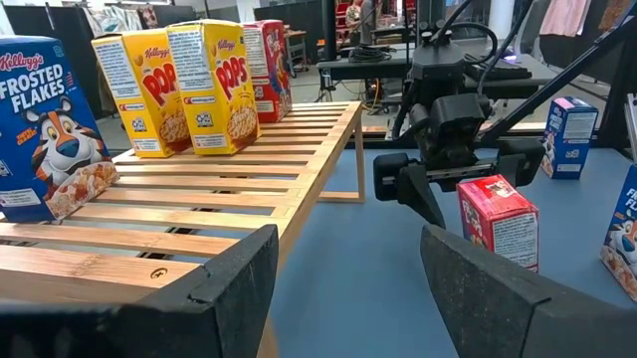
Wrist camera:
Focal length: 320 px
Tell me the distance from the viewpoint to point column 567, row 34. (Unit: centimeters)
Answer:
425.2cm.
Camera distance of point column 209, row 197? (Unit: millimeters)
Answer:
249mm.
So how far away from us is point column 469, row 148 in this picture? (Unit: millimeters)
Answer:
381mm.
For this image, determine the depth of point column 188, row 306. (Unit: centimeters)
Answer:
5.7cm.
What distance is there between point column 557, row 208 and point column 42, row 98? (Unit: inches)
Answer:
24.1in.
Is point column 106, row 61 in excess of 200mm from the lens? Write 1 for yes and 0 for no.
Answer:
1
